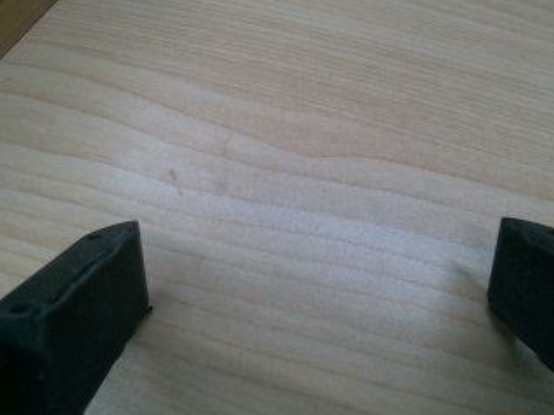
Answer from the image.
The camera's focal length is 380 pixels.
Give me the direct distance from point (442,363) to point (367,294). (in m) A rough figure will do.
Around 0.02 metres.
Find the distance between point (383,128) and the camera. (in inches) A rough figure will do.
5 inches from the camera.
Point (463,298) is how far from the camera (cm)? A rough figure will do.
I'd estimate 10 centimetres.
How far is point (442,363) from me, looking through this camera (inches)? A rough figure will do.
Approximately 3 inches.
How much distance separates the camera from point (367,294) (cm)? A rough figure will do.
It's about 10 centimetres away.
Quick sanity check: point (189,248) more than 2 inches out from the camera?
yes
